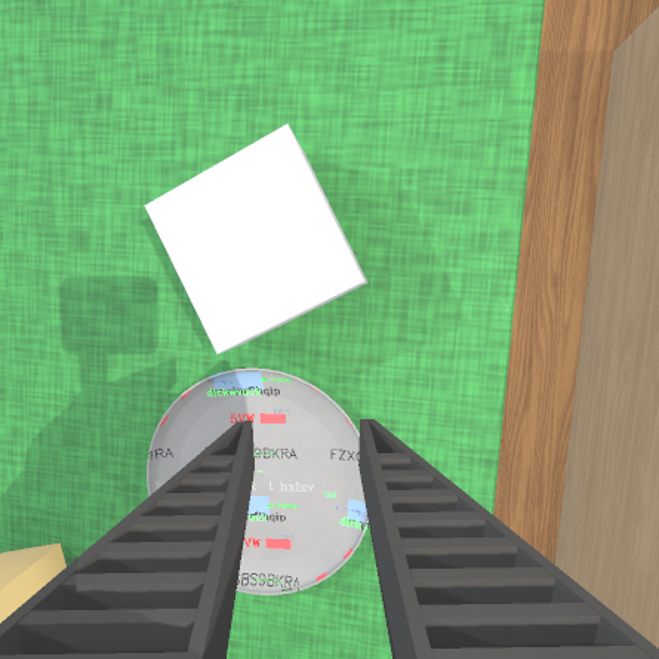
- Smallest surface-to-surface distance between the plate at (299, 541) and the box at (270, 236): 18mm
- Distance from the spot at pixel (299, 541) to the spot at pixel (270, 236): 230mm
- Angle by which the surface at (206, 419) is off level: 2 deg
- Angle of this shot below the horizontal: 82 deg
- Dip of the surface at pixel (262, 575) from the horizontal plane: 21 deg
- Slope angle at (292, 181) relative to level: 0 deg
